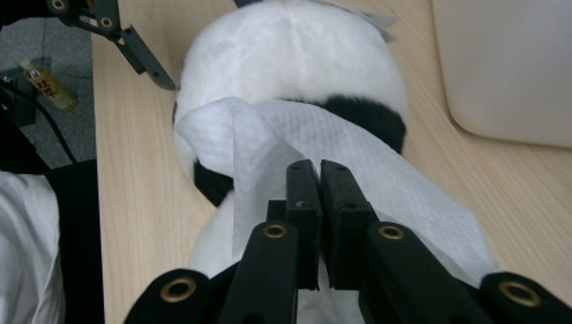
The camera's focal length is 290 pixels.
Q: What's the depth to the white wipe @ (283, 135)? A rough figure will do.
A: About 13 cm
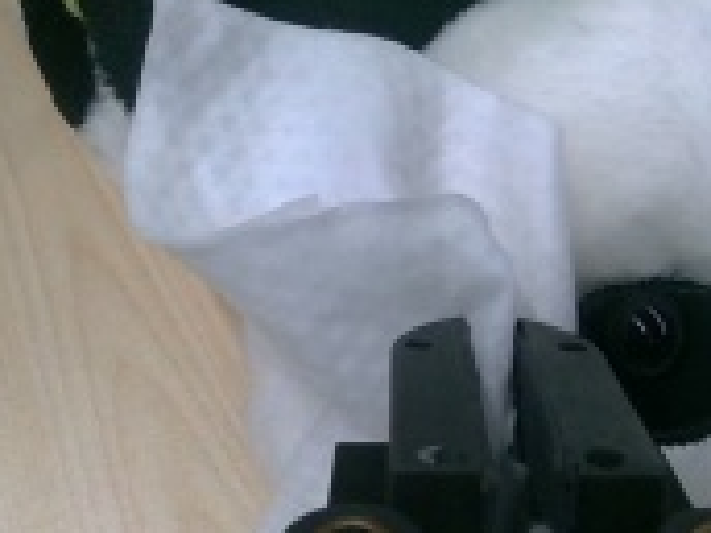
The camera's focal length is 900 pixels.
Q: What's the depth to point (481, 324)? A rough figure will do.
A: About 11 cm
